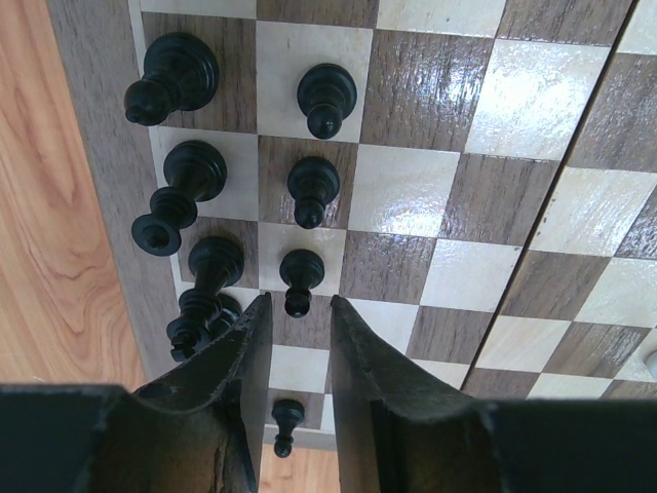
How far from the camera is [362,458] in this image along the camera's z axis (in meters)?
0.072

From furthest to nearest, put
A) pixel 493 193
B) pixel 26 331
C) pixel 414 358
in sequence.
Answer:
pixel 26 331
pixel 414 358
pixel 493 193

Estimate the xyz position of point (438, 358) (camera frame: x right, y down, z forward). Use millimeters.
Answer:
(45, 46, 184)

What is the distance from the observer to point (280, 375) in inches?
7.74

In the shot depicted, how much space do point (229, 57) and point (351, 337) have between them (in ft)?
0.259

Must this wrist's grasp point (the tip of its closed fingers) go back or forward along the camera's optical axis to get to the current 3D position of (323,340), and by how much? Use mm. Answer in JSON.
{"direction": "forward", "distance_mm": 32}

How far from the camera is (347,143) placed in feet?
0.425

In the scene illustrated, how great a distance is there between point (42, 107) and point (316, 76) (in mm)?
106

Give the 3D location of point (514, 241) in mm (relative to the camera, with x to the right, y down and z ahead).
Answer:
(61, -1, 148)

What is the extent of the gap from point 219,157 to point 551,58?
9.3 cm

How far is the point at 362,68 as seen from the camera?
0.117 metres

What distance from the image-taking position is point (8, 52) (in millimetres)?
141

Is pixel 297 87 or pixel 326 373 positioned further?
pixel 326 373

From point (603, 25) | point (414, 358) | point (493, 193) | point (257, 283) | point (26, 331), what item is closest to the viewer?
point (603, 25)

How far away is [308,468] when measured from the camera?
297 mm

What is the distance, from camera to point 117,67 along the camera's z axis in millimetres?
119

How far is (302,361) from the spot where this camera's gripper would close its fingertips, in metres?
0.051

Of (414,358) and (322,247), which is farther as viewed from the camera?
(414,358)

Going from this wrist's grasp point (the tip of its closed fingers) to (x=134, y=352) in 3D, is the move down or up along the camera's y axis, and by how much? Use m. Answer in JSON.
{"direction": "down", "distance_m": 0.038}

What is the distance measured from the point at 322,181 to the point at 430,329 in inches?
3.11

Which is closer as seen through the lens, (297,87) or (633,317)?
(297,87)

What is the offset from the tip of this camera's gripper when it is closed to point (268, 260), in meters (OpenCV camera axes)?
(-0.012, -0.014, 0.008)

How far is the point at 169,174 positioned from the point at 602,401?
0.120 m

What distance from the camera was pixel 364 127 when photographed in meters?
0.127

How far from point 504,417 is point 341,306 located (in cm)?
9.5

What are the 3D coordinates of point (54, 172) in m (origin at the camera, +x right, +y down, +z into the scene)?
(-0.107, -0.029, 0.168)

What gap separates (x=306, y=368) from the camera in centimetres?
19.3
